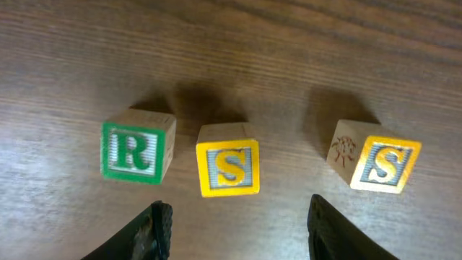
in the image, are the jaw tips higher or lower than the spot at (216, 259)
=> Higher.
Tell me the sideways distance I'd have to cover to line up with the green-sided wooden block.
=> Left 4.4 centimeters.
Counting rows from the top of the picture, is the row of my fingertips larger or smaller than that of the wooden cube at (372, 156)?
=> Larger.
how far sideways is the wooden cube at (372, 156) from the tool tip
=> Right 7.4 centimeters.
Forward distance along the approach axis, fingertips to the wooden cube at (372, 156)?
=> ~3.1 centimeters.
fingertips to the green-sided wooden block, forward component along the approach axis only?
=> ~2.9 centimeters.
